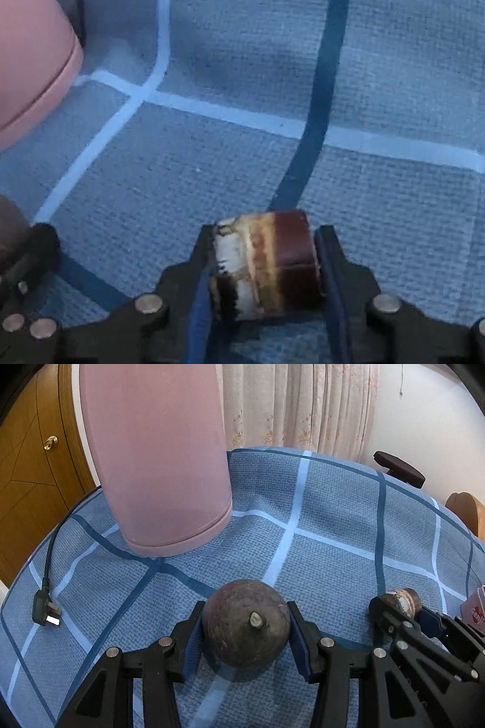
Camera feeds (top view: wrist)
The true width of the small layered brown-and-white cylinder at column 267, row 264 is 3.0 cm.
